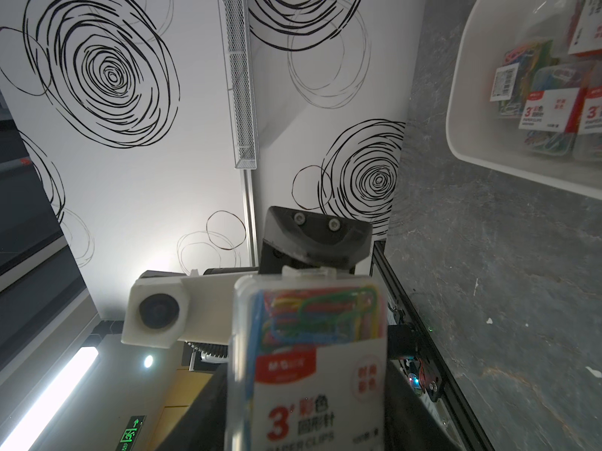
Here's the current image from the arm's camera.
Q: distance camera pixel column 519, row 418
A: 0.288 metres
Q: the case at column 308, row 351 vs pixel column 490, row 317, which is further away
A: Pixel column 490, row 317
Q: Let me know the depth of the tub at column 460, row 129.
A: 0.307 metres
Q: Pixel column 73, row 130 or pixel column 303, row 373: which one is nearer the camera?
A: Pixel column 303, row 373
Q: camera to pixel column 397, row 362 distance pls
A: 0.554 metres
